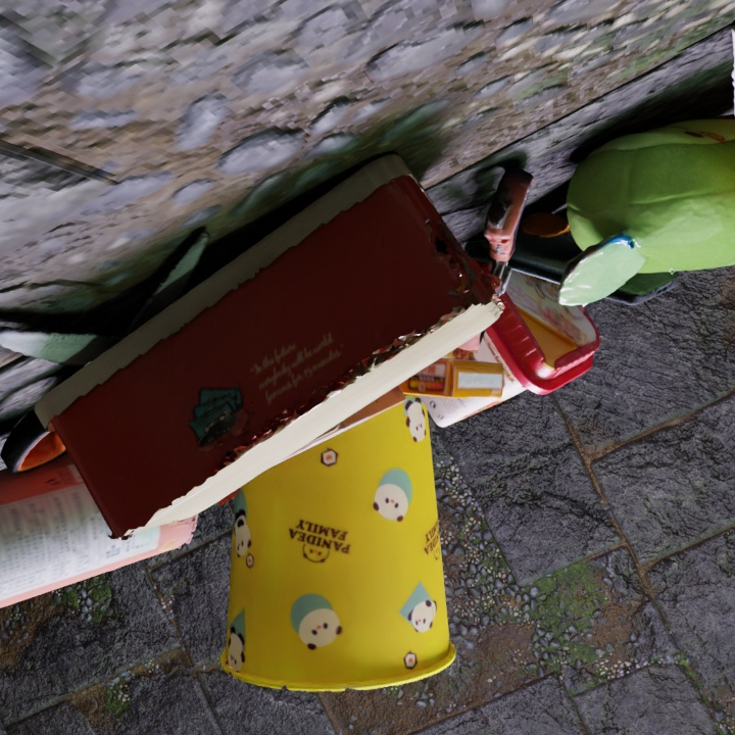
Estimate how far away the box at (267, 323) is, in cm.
36.7
